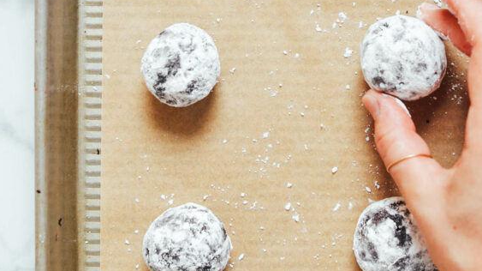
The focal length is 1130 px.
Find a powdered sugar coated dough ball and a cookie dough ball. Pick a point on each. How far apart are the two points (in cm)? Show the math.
Powdered sugar coated dough ball: at (186, 244), depth ~ 47.4 cm
Cookie dough ball: at (403, 57), depth ~ 47.0 cm
Offset in the image plane ~ 12.0 cm
Depth offset = 47.4 - 47.0 = 0.4 cm
Distance = sqrt(offset in the image plane**2 + depth offset**2) = sqrt(12.0**2 + 0.4**2) = 12.0 cm
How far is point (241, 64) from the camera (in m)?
0.497
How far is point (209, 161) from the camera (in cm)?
49.5
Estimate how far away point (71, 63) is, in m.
0.500
